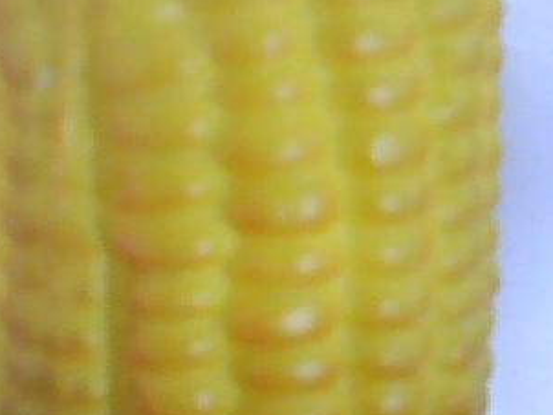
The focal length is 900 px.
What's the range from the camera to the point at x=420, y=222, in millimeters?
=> Approximately 75 mm.
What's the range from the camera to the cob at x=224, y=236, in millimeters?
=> Approximately 70 mm.
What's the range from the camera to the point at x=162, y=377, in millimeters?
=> Approximately 71 mm.
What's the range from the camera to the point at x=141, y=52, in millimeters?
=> Approximately 67 mm.
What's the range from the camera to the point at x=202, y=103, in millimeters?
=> Approximately 68 mm.
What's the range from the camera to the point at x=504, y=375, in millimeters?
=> Approximately 210 mm.
